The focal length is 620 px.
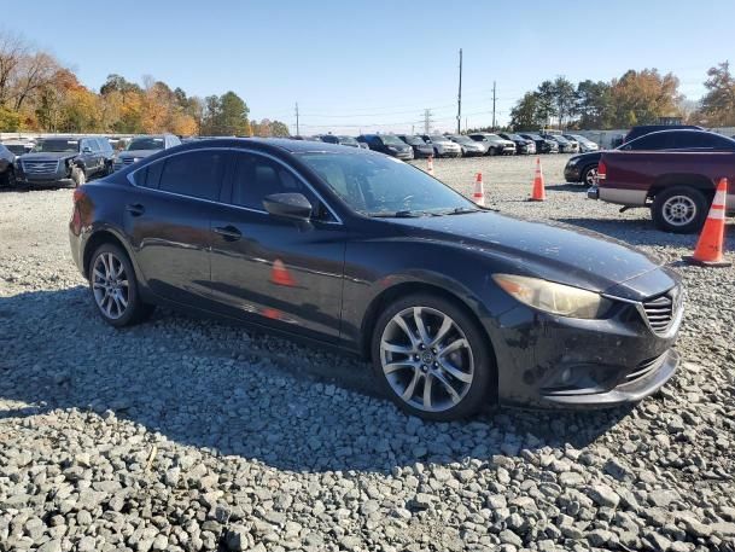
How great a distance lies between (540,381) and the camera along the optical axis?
3.15 metres

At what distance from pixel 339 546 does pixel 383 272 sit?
1571mm

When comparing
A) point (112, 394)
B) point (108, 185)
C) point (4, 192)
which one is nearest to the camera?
point (112, 394)

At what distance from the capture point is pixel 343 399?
12.3 feet

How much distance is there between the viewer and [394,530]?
2.58 metres

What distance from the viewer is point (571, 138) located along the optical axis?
52102mm

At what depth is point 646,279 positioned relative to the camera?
3.50 m

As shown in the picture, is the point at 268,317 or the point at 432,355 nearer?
the point at 432,355

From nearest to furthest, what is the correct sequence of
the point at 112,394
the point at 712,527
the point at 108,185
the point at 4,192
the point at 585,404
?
the point at 712,527 → the point at 585,404 → the point at 112,394 → the point at 108,185 → the point at 4,192

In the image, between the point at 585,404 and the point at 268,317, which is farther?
the point at 268,317

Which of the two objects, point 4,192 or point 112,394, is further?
point 4,192

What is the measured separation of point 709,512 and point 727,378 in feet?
5.41

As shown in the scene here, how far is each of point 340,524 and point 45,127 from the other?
66.4 metres

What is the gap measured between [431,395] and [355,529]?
3.50ft

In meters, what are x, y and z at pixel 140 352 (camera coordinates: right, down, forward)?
(-1.70, 0.57, 4.59)

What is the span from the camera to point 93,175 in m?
20.8

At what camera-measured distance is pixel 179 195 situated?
4.76 metres

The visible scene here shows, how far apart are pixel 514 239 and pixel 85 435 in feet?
8.75

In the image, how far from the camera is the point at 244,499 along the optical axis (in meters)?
2.77

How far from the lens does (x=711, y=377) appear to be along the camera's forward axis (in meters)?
4.05

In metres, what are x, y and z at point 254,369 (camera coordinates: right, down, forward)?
(-0.78, 0.64, 4.20)

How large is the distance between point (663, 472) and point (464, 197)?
2578 millimetres

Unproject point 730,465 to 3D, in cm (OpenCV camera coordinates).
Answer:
(180, 94, 305)
